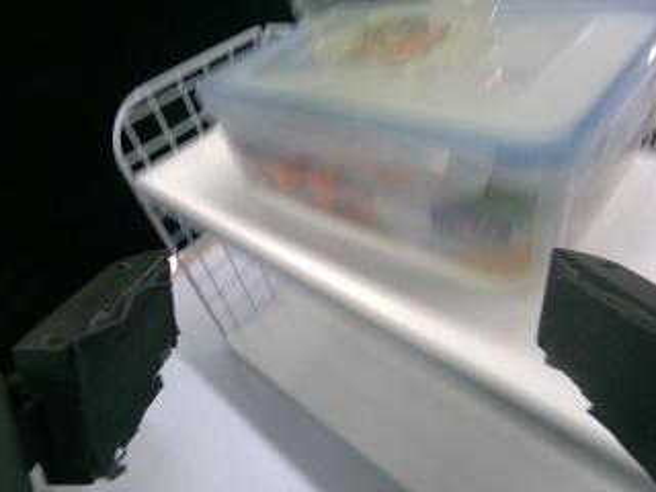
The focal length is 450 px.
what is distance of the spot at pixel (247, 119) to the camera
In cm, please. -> Approximately 23.8 centimeters.
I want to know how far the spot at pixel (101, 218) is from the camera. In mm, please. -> About 1134 millimeters from the camera.
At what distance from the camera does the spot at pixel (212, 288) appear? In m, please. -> Estimated at 0.520 meters.
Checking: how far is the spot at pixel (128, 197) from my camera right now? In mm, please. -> The depth is 1146 millimeters.
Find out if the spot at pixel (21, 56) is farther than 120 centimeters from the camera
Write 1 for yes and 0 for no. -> 0
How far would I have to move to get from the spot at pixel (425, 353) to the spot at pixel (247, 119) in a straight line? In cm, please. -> Best guess: 15.2 centimeters.
